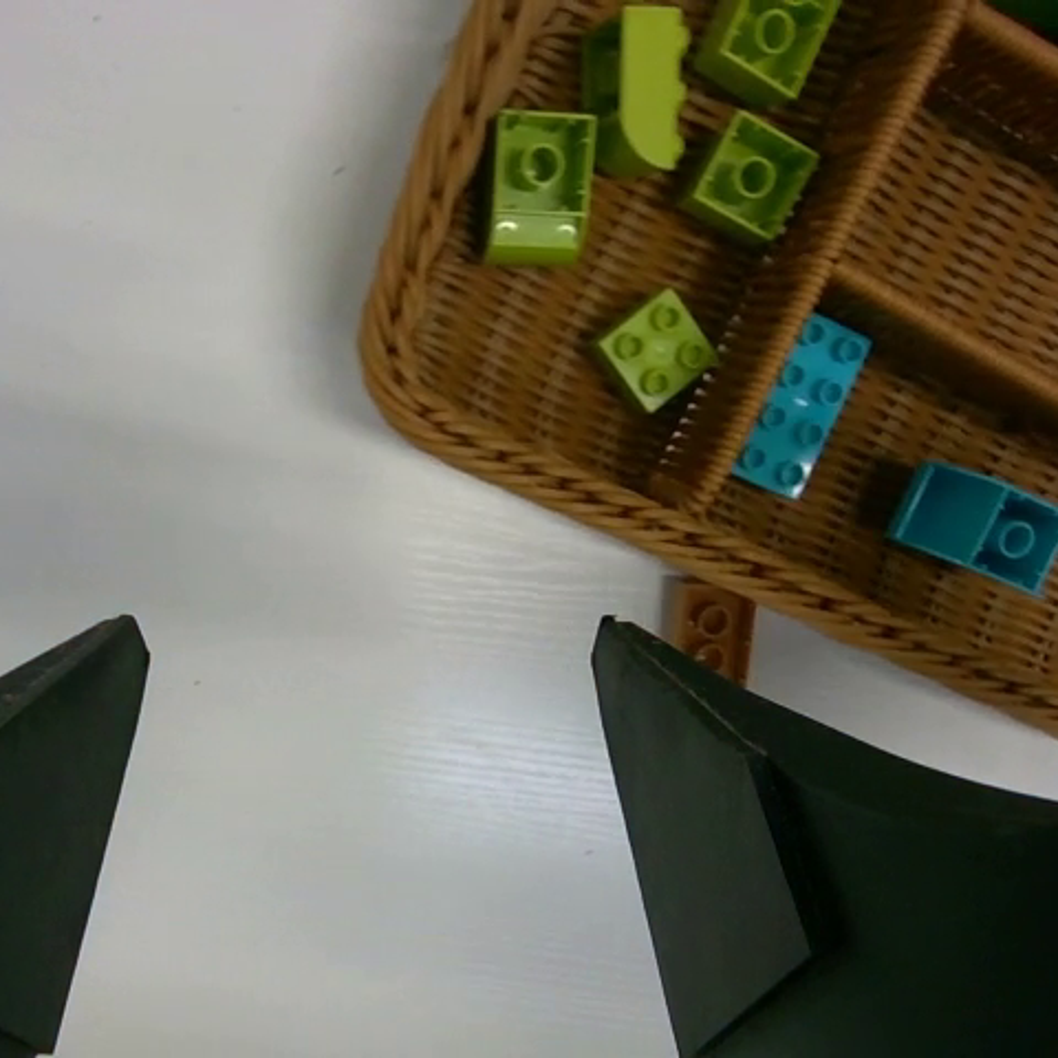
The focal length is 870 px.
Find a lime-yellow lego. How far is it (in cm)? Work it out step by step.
Location: (633, 89)
Endpoints: (583, 92), (684, 92)
Size in the image = 684 − 583 = 101 px
Physical size ≈ 3.4 cm
Distance = focal length × physical size / size in the image = 870 × 3.4 / 101 = 29.3 cm
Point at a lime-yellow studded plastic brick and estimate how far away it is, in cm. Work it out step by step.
Location: (657, 351)
Endpoints: (617, 382), (695, 324)
Size in the image = √((695 − 617)² + (382 − 324)²) = 97 px
Physical size ≈ 3.4 cm
Distance = focal length × physical size / size in the image = 870 × 3.4 / 97 = 30.5 cm
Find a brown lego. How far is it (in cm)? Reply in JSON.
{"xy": [713, 618], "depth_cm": 34.1}
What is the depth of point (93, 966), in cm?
35.1
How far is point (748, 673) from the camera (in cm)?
35.2
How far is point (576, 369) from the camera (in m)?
0.321
